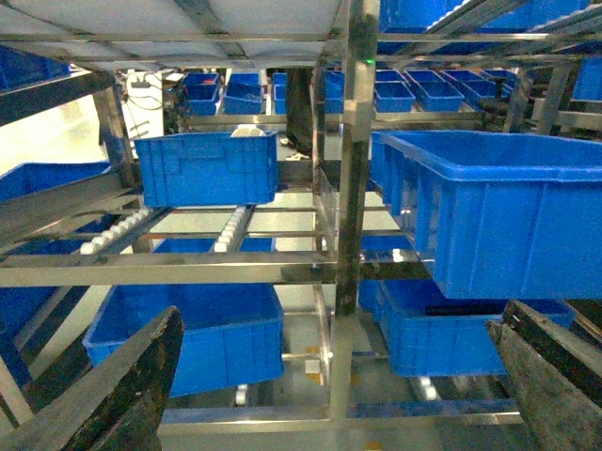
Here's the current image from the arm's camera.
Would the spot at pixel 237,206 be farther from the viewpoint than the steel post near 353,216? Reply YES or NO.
YES
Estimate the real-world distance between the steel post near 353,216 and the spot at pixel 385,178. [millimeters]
278
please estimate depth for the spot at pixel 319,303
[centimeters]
136
